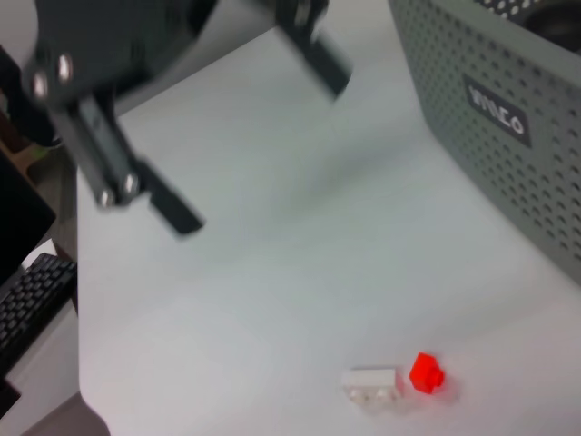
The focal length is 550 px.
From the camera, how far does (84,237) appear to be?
54.0cm

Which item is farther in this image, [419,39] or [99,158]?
[419,39]

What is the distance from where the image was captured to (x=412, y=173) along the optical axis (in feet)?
1.359

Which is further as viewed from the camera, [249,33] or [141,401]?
[249,33]

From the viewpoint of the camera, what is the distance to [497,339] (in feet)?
0.998

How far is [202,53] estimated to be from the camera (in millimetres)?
714

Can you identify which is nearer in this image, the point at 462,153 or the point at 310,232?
the point at 462,153

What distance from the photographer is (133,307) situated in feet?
1.459

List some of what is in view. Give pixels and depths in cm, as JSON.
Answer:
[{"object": "keyboard", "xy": [28, 304], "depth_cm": 81.5}]

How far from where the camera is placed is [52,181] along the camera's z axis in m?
2.319

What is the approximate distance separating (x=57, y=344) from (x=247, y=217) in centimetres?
45.5

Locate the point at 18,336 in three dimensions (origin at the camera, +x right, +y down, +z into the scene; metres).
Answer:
(-0.386, 0.161, 0.774)

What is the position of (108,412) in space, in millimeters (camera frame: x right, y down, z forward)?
(-129, 132, 383)

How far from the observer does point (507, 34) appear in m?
0.226

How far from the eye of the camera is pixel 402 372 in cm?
31.3

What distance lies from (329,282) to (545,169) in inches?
6.51

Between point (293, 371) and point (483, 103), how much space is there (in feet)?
0.629

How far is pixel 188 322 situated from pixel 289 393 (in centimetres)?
11.0
